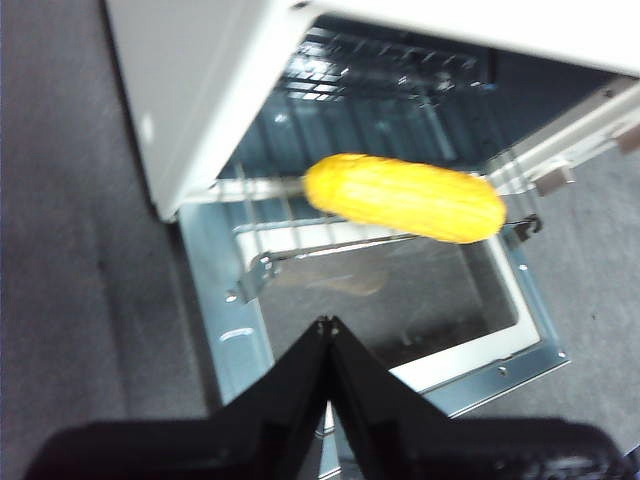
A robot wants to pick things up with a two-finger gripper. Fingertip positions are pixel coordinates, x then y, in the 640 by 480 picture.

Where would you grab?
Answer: [[221, 302], [285, 261]]

